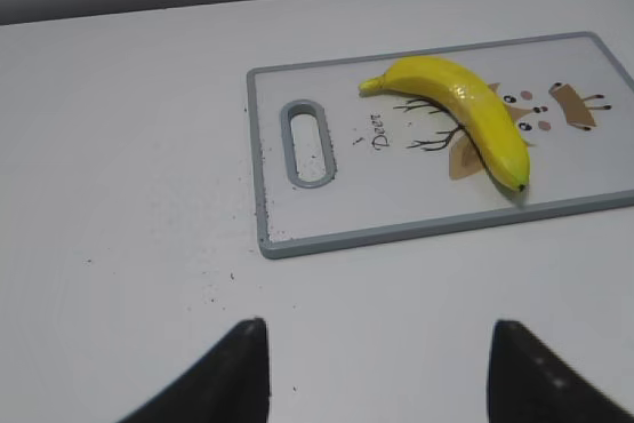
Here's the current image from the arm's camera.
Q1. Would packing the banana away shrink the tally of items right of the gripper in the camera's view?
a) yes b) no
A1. a

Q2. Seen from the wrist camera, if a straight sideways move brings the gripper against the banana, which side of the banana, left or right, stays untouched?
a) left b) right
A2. b

